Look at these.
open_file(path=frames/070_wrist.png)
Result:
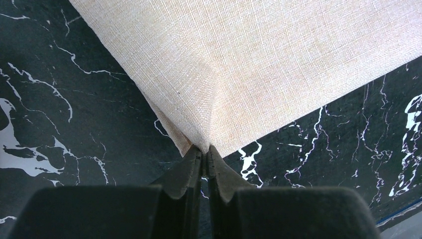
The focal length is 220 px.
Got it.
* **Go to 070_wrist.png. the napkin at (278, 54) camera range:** 14.5 cm
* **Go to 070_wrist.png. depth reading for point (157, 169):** 16.9 cm
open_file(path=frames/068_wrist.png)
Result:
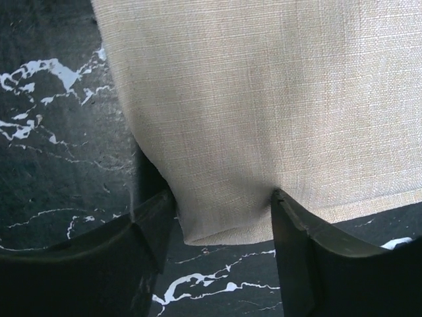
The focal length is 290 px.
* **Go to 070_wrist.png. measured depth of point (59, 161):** 14.1 cm
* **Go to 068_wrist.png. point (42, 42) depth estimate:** 12.8 cm
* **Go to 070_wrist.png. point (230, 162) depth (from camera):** 18.8 cm
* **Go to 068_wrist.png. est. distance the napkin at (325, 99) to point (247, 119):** 3.9 cm
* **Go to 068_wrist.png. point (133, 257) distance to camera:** 9.0 cm
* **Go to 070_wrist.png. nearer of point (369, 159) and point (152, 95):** Point (152, 95)
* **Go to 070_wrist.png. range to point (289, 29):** 13.8 cm
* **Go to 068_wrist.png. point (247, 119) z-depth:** 13.6 cm
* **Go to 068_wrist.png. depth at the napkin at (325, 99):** 13.4 cm
